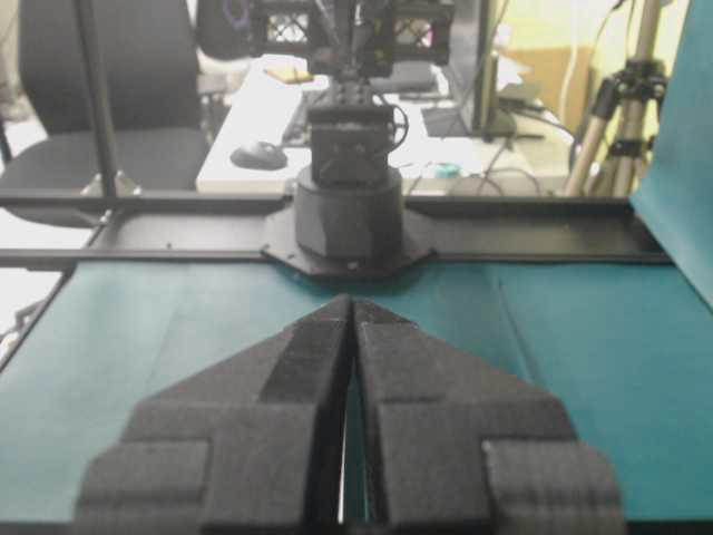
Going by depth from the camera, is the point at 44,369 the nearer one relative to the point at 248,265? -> Yep
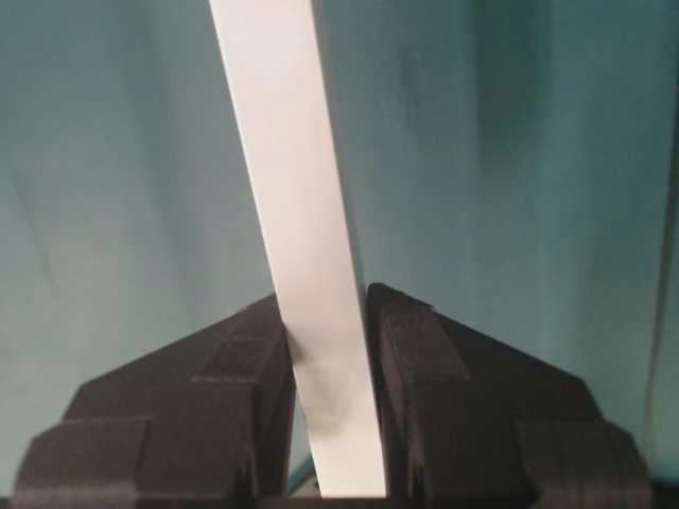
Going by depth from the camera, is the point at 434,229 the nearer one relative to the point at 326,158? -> Nope
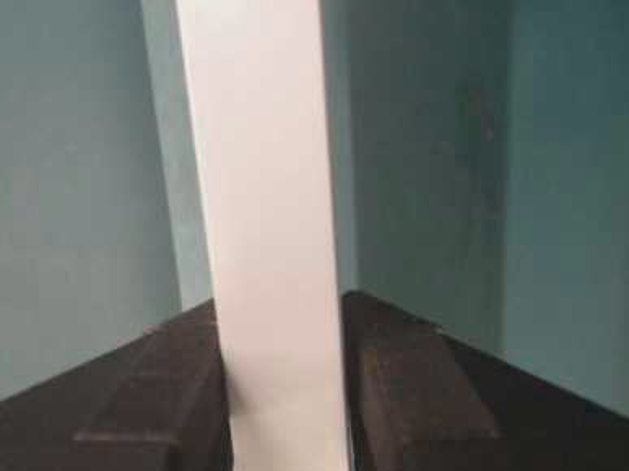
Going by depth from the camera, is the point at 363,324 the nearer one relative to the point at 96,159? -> Yep
